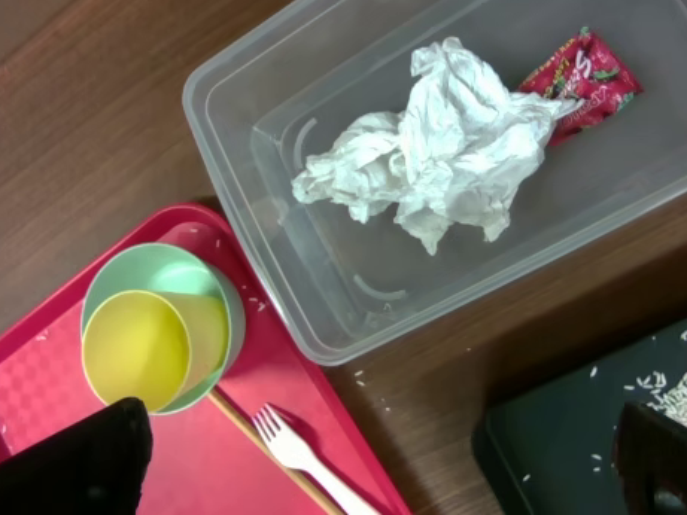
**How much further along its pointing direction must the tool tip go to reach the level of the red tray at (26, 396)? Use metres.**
About 0.244 m along the axis.

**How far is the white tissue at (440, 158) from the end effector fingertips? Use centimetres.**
approx 23.1 cm

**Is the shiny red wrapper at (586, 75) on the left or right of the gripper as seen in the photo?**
My answer: right.

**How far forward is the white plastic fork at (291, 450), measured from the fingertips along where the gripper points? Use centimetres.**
The white plastic fork at (291, 450) is 18.8 cm ahead.

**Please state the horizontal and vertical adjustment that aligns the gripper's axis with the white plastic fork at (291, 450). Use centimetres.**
The alignment correction needed for the white plastic fork at (291, 450) in the end effector's frame is 6.8 cm left and 21.4 cm down.

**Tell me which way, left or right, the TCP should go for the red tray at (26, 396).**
Left for the red tray at (26, 396).

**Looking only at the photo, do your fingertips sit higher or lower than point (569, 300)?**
The fingertips are lower in the photo.

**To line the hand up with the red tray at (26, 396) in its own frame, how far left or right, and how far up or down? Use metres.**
To line the gripper up with the red tray at (26, 396) in its own frame, it should move 0.305 m left and 0.216 m down.

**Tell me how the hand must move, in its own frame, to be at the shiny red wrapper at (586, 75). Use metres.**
The TCP reaches the shiny red wrapper at (586, 75) after a tool-frame translation of 0.129 m right, 0.043 m up and 0.254 m forward.

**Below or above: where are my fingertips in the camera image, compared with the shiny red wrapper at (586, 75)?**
In the camera image, the fingertips are below the shiny red wrapper at (586, 75).

